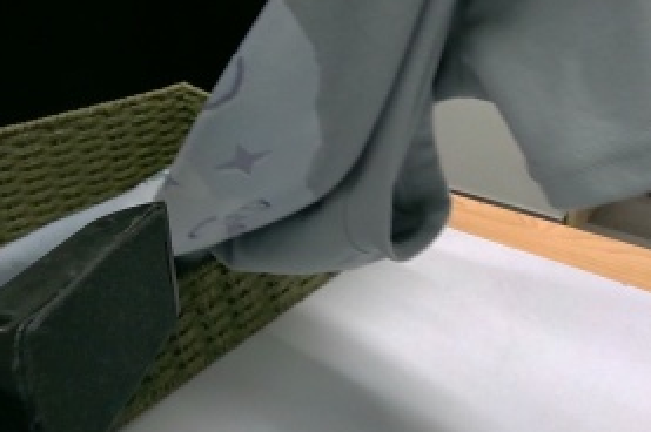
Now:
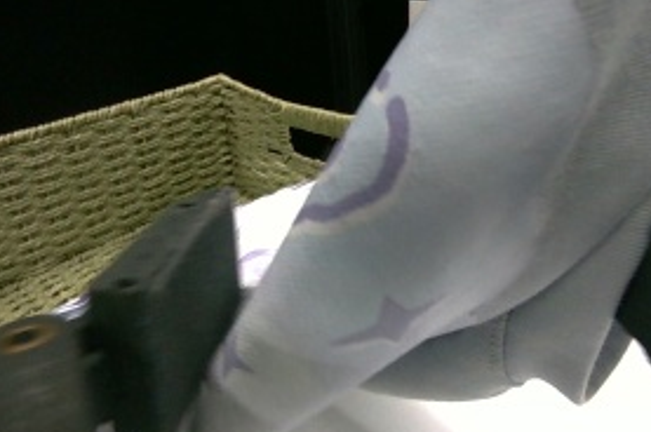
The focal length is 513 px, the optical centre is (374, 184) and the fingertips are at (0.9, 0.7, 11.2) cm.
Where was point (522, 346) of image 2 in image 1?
[356, 221]
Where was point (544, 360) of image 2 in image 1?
[368, 229]
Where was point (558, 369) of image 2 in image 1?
[377, 230]
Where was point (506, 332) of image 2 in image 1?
[346, 208]
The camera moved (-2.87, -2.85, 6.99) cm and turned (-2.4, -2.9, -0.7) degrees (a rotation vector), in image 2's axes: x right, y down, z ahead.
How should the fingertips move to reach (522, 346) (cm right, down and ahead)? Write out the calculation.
Match in image 1: (356, 221)
Lens distortion: small
Without the rotation = (356, 221) rotated by (2.4, 2.9, 0.7) degrees = (382, 199)
Disparity in y = 199 - 346 = -147 px
Pixels from centre = 199 - 184 = 15 px
Depth = (focal length * move down - pixels from centre * move ahead) / disparity = (513 * (-2.85) - 15 * 6.99) / (-147) = (-1462.05 - 104.85) / (-147) = -1566.9 / (-147) = 10.7 cm
Right of the camera = (x - centre x) * depth / focal length = (522 - 374) * 10.7 / 513 = 3.1 cm
Down from the camera = (y - centre y) * depth / focal length = (346 - 184) * 10.7 / 513 = 3.4 cm
From the fingertips = (right, down, depth) - fingertips = (3.1, 3.4, 10.7) - (0.9, 0.7, 11.2) = (2.2, 2.7, -0.5) cm
If I closed now, would that point be between the fingertips? no
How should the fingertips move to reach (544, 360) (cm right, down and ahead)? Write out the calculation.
Match in image 1: (368, 229)
Lens distortion: small
Without the rotation = (368, 229) rotated by (2.4, 2.9, 0.7) degrees = (394, 208)
Disparity in y = 208 - 360 = -152 px
Pixels from centre = 208 - 184 = 24 px
Depth = (focal length * move down - pixels from centre * move ahead) / disparity = (513 * (-2.85) - 24 * 6.99) / (-152) = (-1462.05 - 167.76) / (-152) = -1629.81 / (-152) = 10.7 cm
Right of the camera = (x - centre x) * depth / focal length = (544 - 374) * 10.7 / 513 = 3.5 cm
Down from the camera = (y - centre y) * depth / focal length = (360 - 184) * 10.7 / 513 = 3.7 cm
From the fingertips = (right, down, depth) - fingertips = (3.5, 3.7, 10.7) - (0.9, 0.7, 11.2) = (2.6, 3.0, -0.5) cm
If I closed now, would that point be between the fingertips? no
